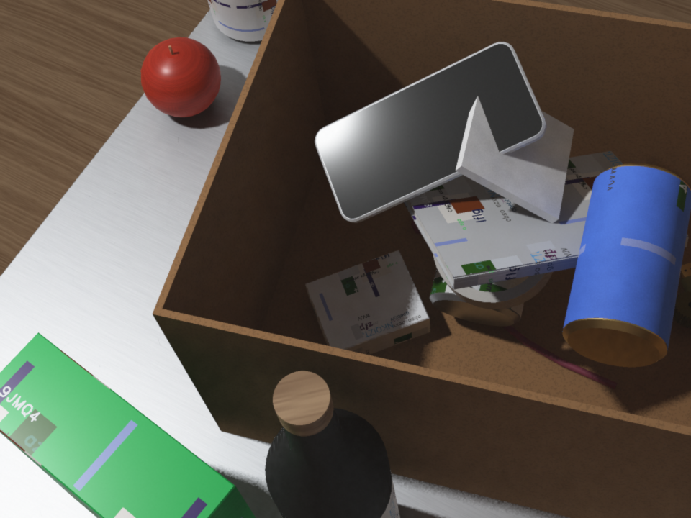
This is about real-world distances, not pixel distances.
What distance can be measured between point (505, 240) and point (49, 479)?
1.372 feet

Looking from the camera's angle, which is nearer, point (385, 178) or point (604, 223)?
point (604, 223)

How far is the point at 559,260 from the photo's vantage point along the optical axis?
72.3 centimetres

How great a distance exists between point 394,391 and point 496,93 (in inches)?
8.91

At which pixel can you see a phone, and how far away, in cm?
(426,132), 76.8 cm

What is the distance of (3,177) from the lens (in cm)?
213.7

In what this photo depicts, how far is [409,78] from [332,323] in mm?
211

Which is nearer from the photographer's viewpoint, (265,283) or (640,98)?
(640,98)

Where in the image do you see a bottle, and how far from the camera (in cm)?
(325,457), 59.7 cm

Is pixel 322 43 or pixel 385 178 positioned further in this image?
pixel 322 43

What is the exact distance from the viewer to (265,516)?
0.835 metres

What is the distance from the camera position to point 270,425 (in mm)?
821

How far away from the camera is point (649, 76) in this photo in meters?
0.801

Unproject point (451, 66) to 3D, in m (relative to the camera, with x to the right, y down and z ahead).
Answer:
(0.076, -0.138, 0.769)

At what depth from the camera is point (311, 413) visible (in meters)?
0.552

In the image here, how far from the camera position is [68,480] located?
2.118ft

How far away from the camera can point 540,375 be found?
0.866 meters

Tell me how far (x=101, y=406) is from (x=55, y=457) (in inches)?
1.60

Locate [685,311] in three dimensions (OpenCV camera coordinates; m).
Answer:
(0.270, 0.042, 0.853)
